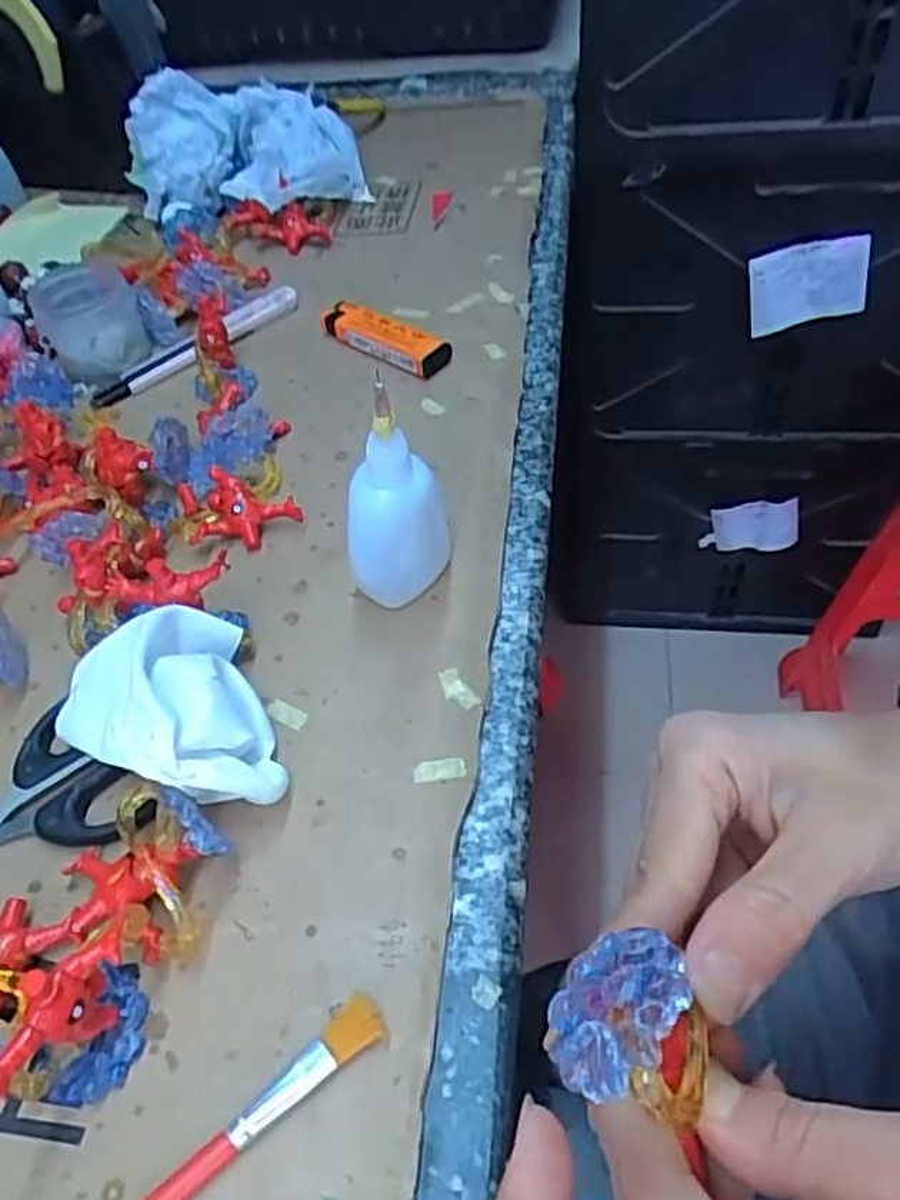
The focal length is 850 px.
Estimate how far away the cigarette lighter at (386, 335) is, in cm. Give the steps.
Endpoints: (325, 312), (446, 366)
Real size ~ 7.1 cm
Apparent size = sqrt((446 - 325)**2 + (366 - 312)**2) = 133 px
Distance = focal length * real size / apparent size = 850 * 7.1 / 133 = 45.4 cm
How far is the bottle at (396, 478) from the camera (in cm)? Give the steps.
Endpoints: (377, 369), (393, 609)
Real size ~ 9.2 cm
Apparent size = sqrt((393 - 377)**2 + (609 - 369)**2) = 241 px
Distance = focal length * real size / apparent size = 850 * 9.2 / 241 = 32.4 cm
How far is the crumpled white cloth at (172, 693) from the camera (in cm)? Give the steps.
Endpoints: (56, 728), (274, 728)
Real size ~ 7.7 cm
Apparent size = 274 - 56 = 218 px
Distance = focal length * real size / apparent size = 850 * 7.7 / 218 = 30.0 cm
